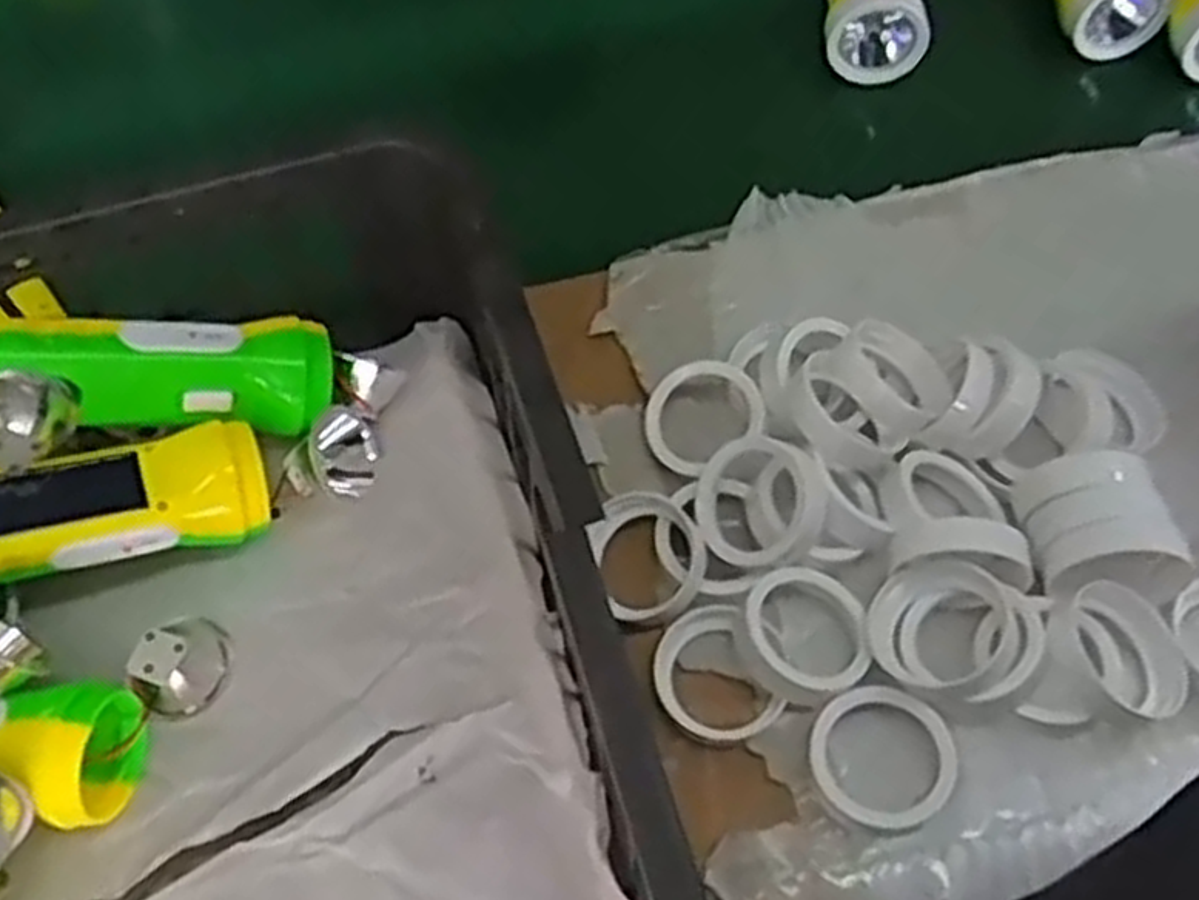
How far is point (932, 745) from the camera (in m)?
0.43
